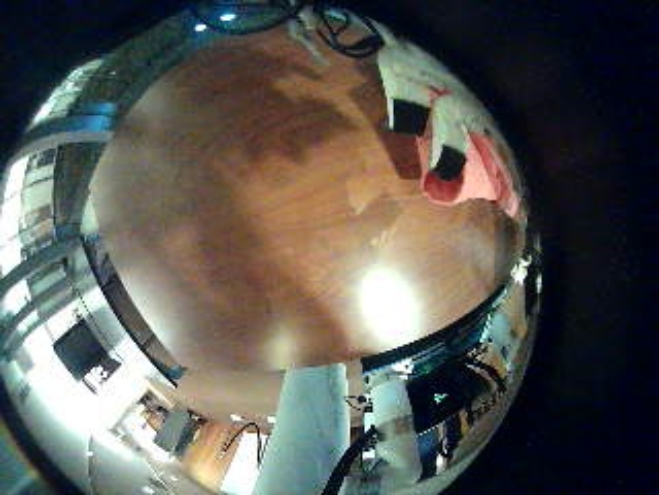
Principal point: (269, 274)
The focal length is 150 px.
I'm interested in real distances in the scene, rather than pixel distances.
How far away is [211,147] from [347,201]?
0.165m

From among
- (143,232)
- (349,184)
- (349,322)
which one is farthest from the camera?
(143,232)

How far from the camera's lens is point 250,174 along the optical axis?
14.7 centimetres

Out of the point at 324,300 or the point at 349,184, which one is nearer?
the point at 349,184

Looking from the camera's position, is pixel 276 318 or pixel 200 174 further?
pixel 276 318

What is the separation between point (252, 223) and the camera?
16.9 cm

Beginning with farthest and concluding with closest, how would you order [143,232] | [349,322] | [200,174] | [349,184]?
[143,232]
[349,322]
[200,174]
[349,184]

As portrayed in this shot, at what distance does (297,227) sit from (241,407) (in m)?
3.209

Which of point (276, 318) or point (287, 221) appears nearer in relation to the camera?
point (287, 221)

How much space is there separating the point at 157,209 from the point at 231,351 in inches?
10.89

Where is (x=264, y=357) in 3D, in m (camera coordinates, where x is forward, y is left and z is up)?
(0.257, 0.006, -0.150)

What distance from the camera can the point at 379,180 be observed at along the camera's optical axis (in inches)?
4.66

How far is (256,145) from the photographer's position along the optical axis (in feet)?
0.435

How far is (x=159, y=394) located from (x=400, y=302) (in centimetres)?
686.6

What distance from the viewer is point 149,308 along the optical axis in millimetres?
292

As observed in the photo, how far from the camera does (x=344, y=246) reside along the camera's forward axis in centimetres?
15.5

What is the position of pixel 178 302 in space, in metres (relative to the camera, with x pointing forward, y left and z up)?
(0.253, 0.163, -0.050)

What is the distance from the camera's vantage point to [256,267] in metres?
0.189

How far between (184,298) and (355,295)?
0.262 metres

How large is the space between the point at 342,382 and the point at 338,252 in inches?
45.10

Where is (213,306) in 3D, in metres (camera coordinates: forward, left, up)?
(0.234, 0.087, -0.050)

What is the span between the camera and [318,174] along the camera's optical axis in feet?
0.436

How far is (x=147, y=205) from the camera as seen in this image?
0.625ft
